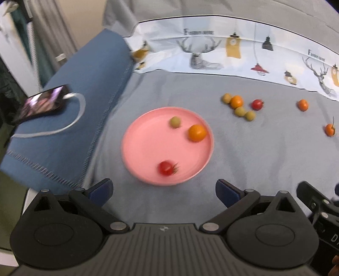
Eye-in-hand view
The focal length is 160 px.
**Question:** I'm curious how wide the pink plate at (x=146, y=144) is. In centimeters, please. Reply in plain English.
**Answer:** Close to 20.6 centimetres.

